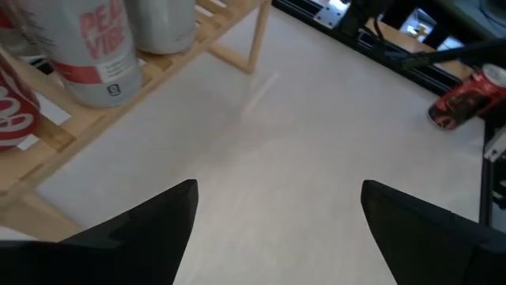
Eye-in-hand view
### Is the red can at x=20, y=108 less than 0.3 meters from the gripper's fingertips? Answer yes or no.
Yes.

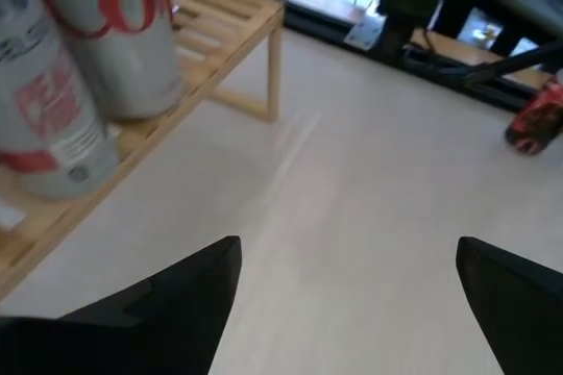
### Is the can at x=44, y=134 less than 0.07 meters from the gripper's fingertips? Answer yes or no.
No.

